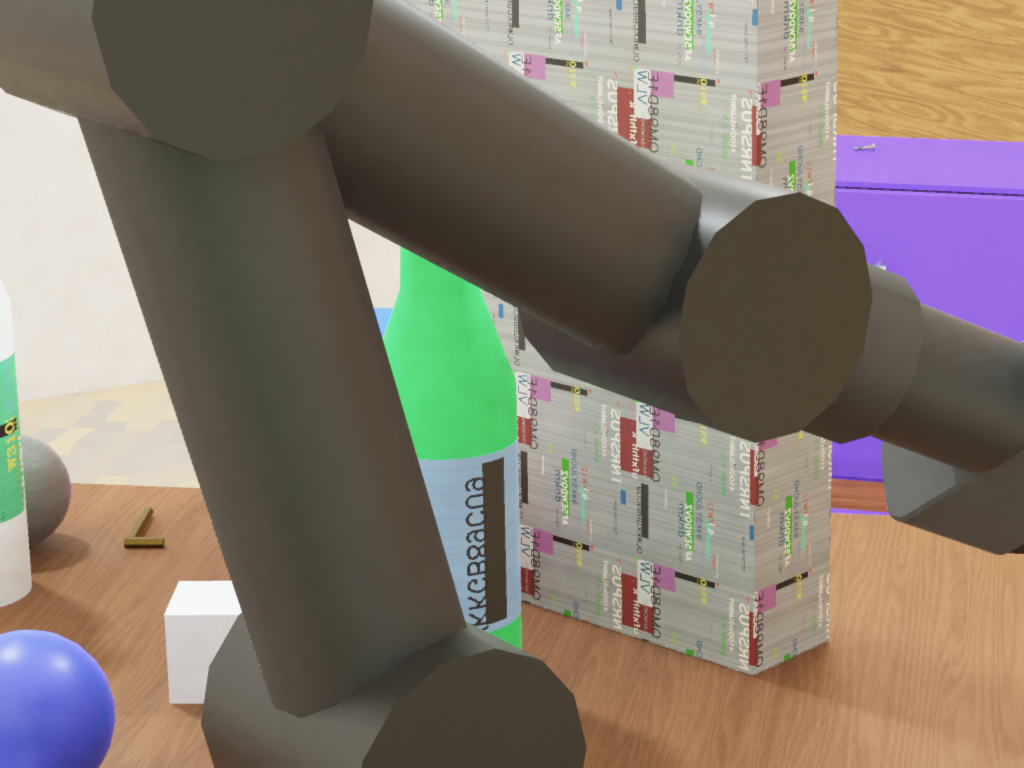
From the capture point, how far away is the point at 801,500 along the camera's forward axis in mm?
1132

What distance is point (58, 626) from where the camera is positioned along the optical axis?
3.945ft

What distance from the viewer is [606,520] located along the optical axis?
3.840ft

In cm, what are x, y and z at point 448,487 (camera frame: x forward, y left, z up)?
(105.5, 2.5, -4.1)

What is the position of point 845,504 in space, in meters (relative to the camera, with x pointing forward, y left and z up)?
(2.930, -0.367, -0.132)

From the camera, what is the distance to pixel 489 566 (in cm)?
107.0

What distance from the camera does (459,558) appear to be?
1.063 metres

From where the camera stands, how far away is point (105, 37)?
605mm

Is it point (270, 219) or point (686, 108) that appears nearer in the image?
point (270, 219)

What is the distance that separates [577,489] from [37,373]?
3.697 metres

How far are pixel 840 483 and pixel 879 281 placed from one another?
2.109 m

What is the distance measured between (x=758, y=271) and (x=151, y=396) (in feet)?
13.330

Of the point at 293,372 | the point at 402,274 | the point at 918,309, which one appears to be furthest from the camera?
the point at 402,274

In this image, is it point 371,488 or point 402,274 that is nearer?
point 371,488

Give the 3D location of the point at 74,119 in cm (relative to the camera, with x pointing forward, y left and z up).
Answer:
(468.7, 76.9, 46.5)

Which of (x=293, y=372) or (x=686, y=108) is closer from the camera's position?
(x=293, y=372)

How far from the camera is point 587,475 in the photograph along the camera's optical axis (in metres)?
1.173

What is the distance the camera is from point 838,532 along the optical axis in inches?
51.32

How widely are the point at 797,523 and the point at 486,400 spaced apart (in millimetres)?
164

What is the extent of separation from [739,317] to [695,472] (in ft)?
1.149

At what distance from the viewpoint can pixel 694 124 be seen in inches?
42.76

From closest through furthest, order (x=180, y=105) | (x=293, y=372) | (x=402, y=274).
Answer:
(x=180, y=105) → (x=293, y=372) → (x=402, y=274)

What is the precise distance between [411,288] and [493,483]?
85 millimetres
